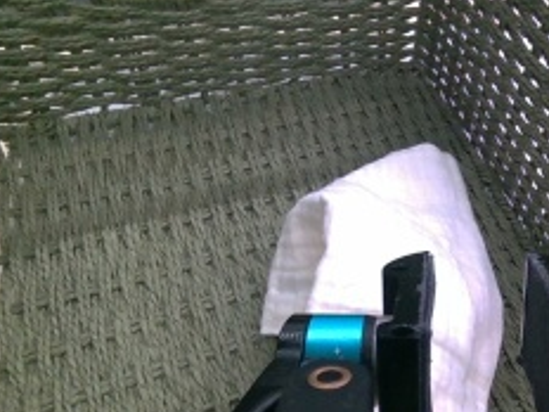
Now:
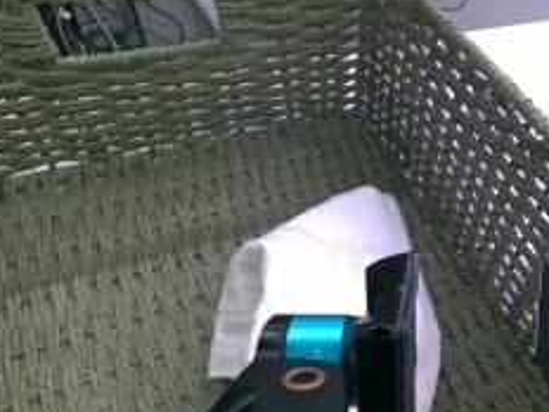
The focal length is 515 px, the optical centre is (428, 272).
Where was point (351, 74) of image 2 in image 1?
[411, 24]
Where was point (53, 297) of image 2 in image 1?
[105, 242]
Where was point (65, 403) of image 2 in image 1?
[117, 351]
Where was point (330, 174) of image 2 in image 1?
[385, 129]
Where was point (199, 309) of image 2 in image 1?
[251, 263]
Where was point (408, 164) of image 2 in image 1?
[468, 123]
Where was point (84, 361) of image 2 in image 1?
[135, 309]
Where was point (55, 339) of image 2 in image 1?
[107, 286]
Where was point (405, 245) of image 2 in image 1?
[465, 208]
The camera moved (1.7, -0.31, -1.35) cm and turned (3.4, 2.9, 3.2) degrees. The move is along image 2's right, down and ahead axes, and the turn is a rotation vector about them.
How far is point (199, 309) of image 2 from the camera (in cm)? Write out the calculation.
Same point in image 1: (251, 263)
Lens distortion: small
Without the rotation = (251, 263) rotated by (-3.4, -2.9, -3.2) degrees = (222, 305)
Shift in x = 222 - 199 = 23 px
Pixels from centre = 222 - 428 = -206 px
Depth = (focal length * move right - pixels from centre * move ahead) / shift = (515 * 1.7 - (-206) * (-1.35)) / 23 = (875.5 - 278.1) / 23 = 597.4 / 23 = 26.0 cm
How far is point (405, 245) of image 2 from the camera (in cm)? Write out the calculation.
Same point in image 1: (465, 208)
Lens distortion: small
Without the rotation = (465, 208) rotated by (-3.4, -2.9, -3.2) degrees = (436, 238)
Shift in x = 436 - 405 = 31 px
Pixels from centre = 436 - 428 = 8 px
Depth = (focal length * move right - pixels from centre * move ahead) / shift = (515 * 1.7 - 8 * (-1.35)) / 31 = (875.5 - (-10.8)) / 31 = 886.3 / 31 = 28.6 cm
